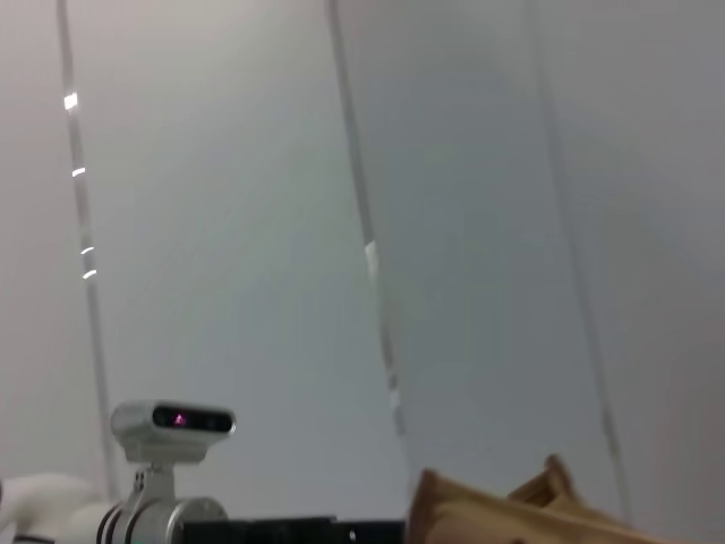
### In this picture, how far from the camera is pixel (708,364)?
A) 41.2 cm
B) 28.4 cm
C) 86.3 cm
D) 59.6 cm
D

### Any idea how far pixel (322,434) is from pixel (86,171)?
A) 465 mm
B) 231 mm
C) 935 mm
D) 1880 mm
A

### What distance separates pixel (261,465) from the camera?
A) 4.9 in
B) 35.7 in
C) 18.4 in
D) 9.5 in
B

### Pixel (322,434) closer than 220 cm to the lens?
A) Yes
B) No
A

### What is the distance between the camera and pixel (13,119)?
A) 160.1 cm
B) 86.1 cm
B

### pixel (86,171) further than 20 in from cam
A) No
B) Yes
B

